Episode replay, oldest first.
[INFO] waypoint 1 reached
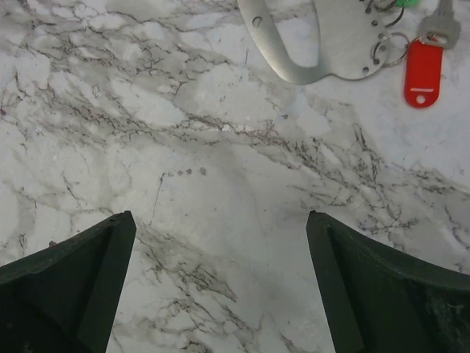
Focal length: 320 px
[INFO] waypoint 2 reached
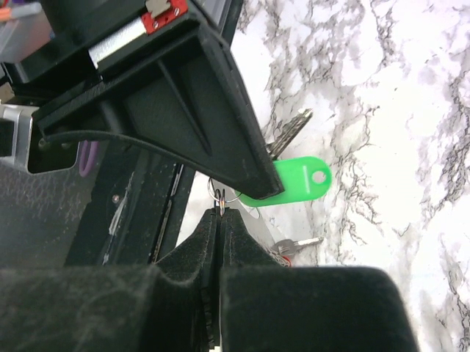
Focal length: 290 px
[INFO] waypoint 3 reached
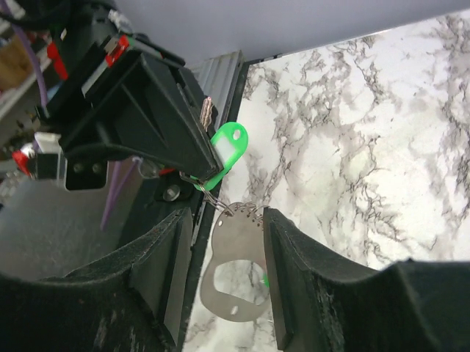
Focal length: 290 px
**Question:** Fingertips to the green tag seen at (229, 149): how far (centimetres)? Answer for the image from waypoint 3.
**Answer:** Something like 3.9 centimetres.

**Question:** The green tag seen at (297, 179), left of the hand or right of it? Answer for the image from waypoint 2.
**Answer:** The answer is right.

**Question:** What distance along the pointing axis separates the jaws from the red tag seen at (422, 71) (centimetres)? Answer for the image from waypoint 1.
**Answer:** 10.8 centimetres or so.

